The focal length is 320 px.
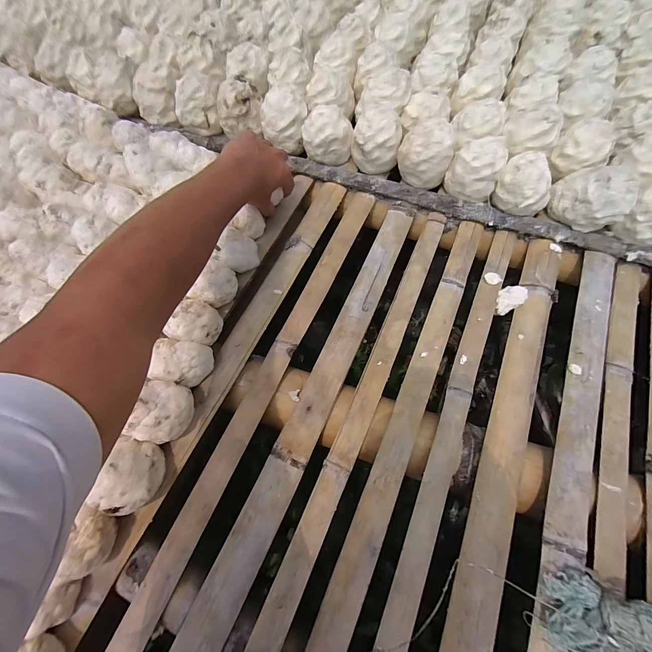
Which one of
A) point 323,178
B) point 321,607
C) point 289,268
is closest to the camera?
point 321,607

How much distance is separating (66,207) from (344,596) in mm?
630

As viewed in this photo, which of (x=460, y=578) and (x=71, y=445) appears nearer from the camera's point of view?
(x=71, y=445)

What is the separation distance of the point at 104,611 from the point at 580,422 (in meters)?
0.566

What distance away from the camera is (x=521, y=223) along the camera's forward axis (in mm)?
502

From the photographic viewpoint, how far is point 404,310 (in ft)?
1.517

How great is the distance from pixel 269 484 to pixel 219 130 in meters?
0.621

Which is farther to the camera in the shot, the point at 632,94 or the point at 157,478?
the point at 632,94

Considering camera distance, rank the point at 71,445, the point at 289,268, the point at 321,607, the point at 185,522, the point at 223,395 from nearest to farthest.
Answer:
the point at 71,445, the point at 321,607, the point at 185,522, the point at 223,395, the point at 289,268

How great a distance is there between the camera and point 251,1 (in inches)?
25.47

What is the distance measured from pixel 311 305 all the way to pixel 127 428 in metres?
0.271

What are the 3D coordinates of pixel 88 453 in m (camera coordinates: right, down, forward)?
(-0.129, 0.069, 0.172)

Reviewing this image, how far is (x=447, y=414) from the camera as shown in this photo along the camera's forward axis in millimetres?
399

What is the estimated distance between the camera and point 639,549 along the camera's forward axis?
0.338 meters

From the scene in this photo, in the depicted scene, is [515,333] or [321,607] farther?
[515,333]

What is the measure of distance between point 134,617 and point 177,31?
94.1cm

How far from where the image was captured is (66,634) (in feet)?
1.021

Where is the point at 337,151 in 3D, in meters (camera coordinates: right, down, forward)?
(0.019, -0.298, 0.540)

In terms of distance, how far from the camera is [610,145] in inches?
18.53

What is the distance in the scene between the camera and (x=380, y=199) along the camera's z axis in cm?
55.0

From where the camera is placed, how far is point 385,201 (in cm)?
54.9

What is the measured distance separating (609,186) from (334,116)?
41.1cm

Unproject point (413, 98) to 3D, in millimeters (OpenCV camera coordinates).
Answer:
(146, -381, 531)
